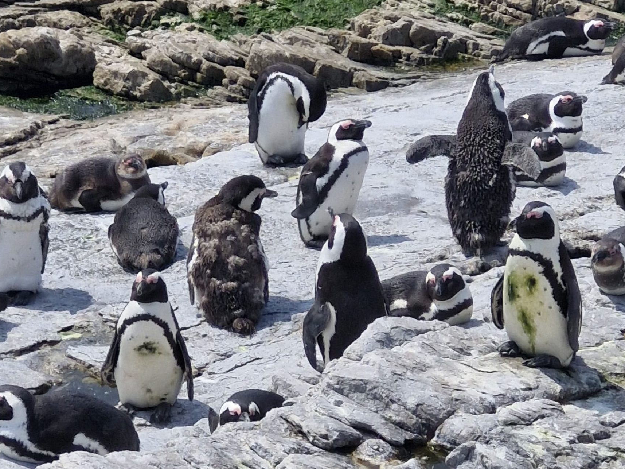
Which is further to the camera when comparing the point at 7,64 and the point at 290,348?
the point at 7,64

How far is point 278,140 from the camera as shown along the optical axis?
2325 centimetres

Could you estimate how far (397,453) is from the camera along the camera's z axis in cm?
1047

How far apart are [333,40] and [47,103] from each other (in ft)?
15.9

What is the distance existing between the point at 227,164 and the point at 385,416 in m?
13.0

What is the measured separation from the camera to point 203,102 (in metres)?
31.5

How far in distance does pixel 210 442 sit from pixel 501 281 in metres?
2.88

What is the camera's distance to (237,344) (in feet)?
53.0

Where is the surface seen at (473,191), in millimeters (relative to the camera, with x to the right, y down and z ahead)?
(1220, -325, 17793)

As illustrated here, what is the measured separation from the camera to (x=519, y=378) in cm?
1157

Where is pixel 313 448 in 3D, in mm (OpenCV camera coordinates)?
(3, 955, 10471)

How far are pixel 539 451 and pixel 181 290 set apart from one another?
822cm

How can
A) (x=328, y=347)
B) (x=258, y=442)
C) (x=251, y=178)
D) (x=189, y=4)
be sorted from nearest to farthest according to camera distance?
(x=258, y=442) < (x=328, y=347) < (x=251, y=178) < (x=189, y=4)

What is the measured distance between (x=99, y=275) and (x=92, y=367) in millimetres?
3402

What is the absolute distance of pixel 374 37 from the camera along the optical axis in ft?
114

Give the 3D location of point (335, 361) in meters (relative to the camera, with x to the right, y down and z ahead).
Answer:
(0.12, 0.64, 11.90)

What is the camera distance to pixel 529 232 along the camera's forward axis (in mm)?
11899

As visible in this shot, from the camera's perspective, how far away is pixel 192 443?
10.6 m

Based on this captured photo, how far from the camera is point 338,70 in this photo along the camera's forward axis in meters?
32.9

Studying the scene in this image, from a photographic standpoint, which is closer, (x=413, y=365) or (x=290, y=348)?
(x=413, y=365)

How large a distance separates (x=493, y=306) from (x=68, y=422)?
2.43m

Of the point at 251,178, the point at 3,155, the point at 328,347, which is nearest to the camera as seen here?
the point at 328,347

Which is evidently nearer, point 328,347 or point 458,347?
point 458,347
